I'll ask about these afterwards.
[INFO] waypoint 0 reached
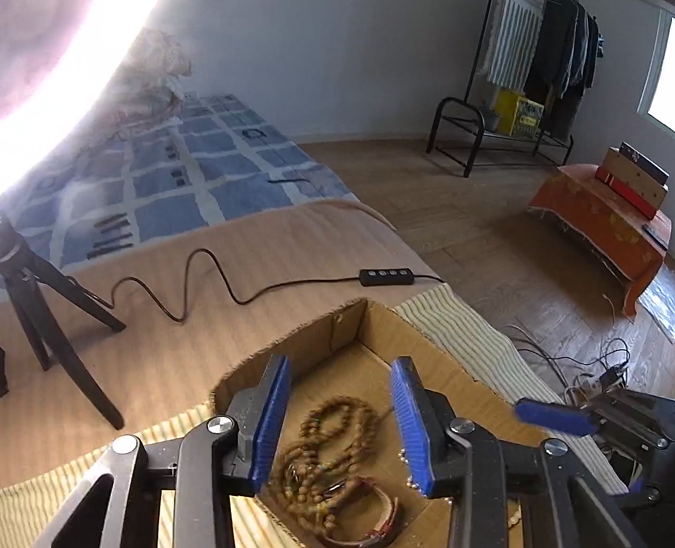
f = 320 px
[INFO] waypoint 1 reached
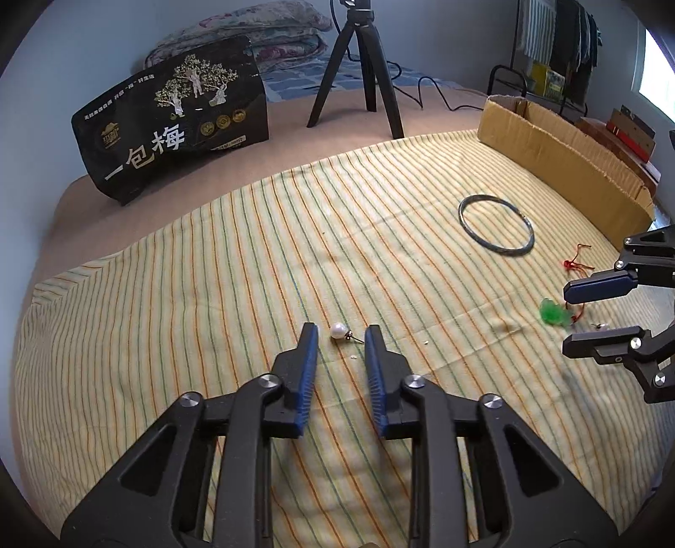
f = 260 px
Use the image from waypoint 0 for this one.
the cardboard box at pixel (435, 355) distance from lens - 26 cm
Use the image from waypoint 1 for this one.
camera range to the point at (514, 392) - 11 cm
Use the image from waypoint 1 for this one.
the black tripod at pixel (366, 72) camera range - 29 cm
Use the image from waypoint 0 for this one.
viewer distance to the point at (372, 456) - 24 cm
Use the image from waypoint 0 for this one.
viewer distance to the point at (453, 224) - 120 cm
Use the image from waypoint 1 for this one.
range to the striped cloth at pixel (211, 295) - 15 cm
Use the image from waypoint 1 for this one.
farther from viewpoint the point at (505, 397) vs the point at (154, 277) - the point at (154, 277)
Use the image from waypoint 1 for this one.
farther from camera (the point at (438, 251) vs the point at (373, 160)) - the point at (373, 160)
